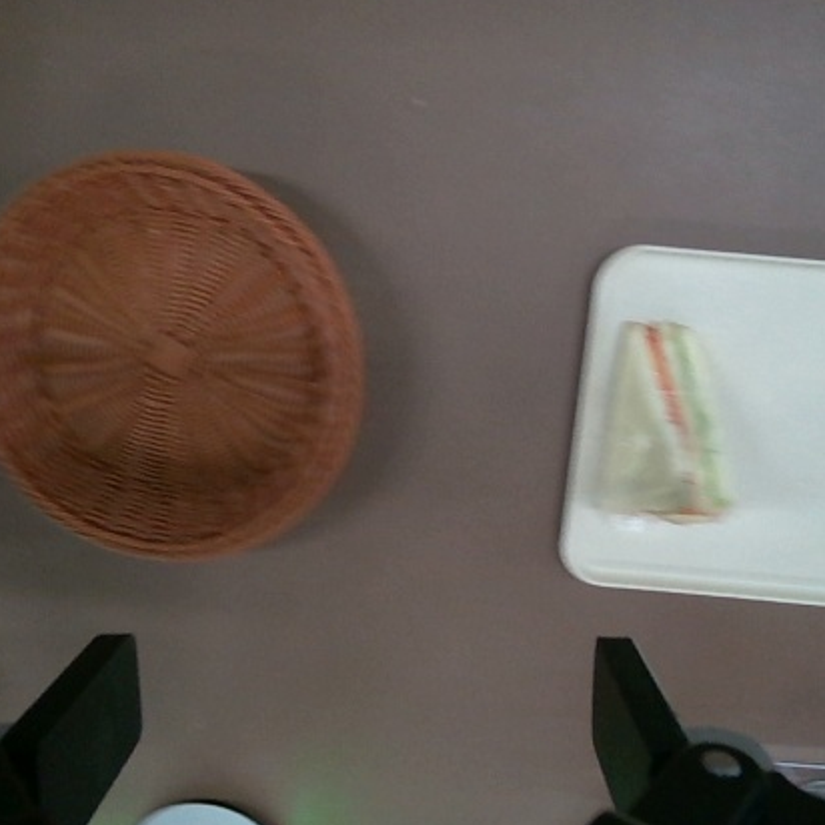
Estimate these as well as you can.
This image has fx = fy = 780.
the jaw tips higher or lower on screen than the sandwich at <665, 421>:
lower
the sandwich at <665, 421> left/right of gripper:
right
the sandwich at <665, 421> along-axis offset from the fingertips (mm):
380
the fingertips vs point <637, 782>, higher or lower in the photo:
higher
